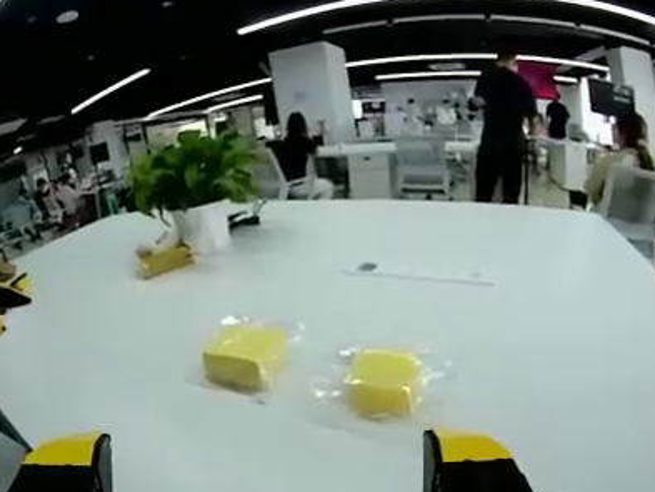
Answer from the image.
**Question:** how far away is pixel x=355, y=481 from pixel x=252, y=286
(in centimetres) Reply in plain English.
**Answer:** A straight line from pixel x=252, y=286 to pixel x=355, y=481 would be 46.0cm long.

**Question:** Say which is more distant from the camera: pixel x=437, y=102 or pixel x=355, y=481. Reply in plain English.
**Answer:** Of the pair pixel x=437, y=102 and pixel x=355, y=481, the one farther out is pixel x=437, y=102.

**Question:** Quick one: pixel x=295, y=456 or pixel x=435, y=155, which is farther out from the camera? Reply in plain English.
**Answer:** Out of pixel x=435, y=155 and pixel x=295, y=456, the one further from the camera is pixel x=435, y=155.

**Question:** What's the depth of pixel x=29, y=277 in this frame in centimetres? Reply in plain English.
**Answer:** Pixel x=29, y=277 has a depth from the camera of 91.7cm.

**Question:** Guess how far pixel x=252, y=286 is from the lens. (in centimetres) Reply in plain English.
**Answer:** In this image, the depth of pixel x=252, y=286 is roughly 66.2cm.

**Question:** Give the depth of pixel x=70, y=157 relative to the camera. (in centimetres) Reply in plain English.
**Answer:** Pixel x=70, y=157 lies at roughly 468.5cm from the camera.

